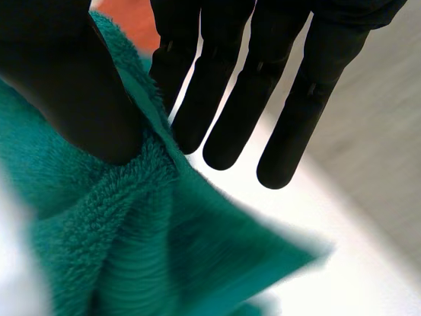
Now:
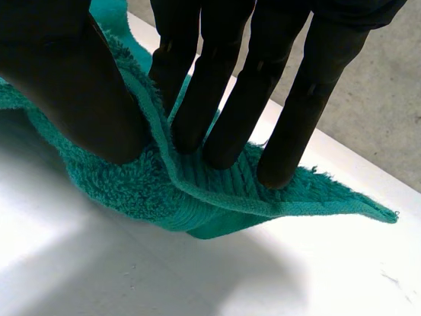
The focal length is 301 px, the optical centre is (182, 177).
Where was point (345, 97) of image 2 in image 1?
[384, 170]
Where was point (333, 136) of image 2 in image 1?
[363, 205]
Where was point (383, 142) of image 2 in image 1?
[413, 225]
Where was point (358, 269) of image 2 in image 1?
out of view
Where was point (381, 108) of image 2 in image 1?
[420, 191]
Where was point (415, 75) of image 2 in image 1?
out of view
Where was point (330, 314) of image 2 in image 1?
out of view
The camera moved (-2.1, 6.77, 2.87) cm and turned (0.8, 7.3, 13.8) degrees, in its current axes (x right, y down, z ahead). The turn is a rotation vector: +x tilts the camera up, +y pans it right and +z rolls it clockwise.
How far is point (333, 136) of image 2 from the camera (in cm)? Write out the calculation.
In image 1: (363, 205)
Lens distortion: small
Without the rotation = (363, 205) rotated by (-0.8, -7.3, -13.8) degrees = (316, 170)
Disparity in y = 170 - 136 = 34 px
Pixels from centre = 170 - 177 = -7 px
Depth = (focal length · move down - pixels from centre · move ahead) / disparity = (301 · 6.77 - (-7) · 2.87) / 34 = (2037.77 - (-20.09)) / 34 = 2057.86 / 34 = 60.5 cm
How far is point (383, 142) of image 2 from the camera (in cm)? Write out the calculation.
In image 1: (413, 225)
Lens distortion: small
Without the rotation = (413, 225) rotated by (-0.8, -7.3, -13.8) degrees = (362, 178)
Disparity in y = 178 - 142 = 36 px
Pixels from centre = 178 - 177 = 1 px
Depth = (focal length · move down - pixels from centre · move ahead) / disparity = (301 · 6.77 - 1 · 2.87) / 36 = (2037.77 - 2.87) / 36 = 2034.9 / 36 = 56.5 cm
